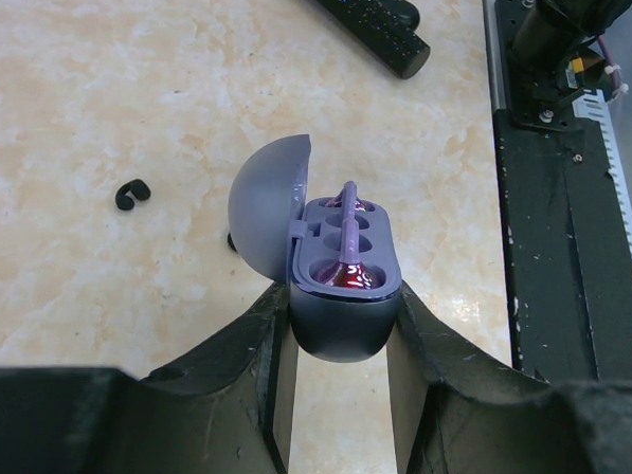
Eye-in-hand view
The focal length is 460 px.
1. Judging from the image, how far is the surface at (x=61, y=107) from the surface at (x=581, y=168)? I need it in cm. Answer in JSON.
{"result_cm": 47.9}
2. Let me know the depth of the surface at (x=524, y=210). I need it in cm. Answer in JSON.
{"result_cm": 40.7}
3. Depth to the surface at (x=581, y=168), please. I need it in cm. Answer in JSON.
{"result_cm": 43.1}
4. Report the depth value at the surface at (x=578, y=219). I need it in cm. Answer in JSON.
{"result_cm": 40.5}
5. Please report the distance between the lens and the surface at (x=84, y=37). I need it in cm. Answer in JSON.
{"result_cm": 43.3}
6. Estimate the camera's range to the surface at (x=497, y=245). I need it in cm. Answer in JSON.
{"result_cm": 38.9}
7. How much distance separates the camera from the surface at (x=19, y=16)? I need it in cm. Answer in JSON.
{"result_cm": 43.4}
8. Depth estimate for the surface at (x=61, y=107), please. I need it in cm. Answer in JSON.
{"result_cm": 39.7}
